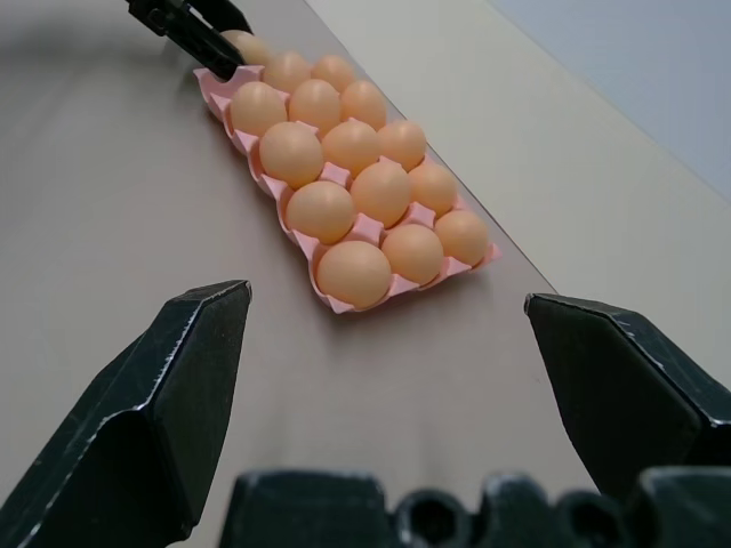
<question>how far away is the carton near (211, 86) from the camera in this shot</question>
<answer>The camera is 0.339 m from the carton near (211, 86).</answer>
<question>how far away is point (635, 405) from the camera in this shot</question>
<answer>The camera is 0.067 m from point (635, 405).</answer>
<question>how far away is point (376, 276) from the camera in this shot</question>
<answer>The camera is 0.252 m from point (376, 276).</answer>
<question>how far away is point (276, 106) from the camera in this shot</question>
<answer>The camera is 0.323 m from point (276, 106).</answer>
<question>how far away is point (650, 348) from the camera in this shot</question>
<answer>The camera is 0.067 m from point (650, 348).</answer>
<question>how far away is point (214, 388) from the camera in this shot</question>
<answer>The camera is 0.077 m from point (214, 388).</answer>
